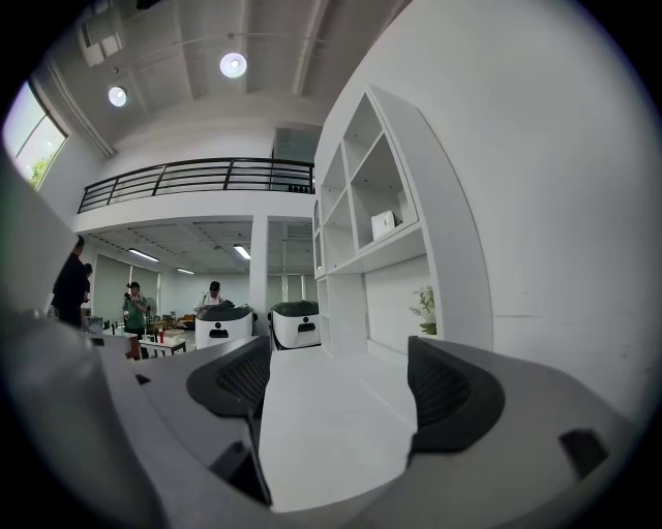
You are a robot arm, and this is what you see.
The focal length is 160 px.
**Estimate depth: the point at (x=203, y=222). Answer in a sentence.**
Its depth is about 2.43 metres.

**Check which of the point at (x=303, y=135) and the point at (x=260, y=227) is farther from the camera. Answer in a sentence.**
That's the point at (x=303, y=135).

**What's the camera's distance to the point at (x=296, y=345)? Tell me briefly.**
Roughly 1.32 metres from the viewpoint.

**Of the point at (x=309, y=119) and the point at (x=464, y=325), which one is farther from the camera? Tell me briefly.**
The point at (x=309, y=119).

**Measure the point at (x=309, y=119) to the point at (x=260, y=227), straight line. Tell me briefly.**
Roughly 2.79 metres.

**Estimate the distance between the camera and the point at (x=460, y=196). Tell me briefly.**
0.35 metres, roughly.

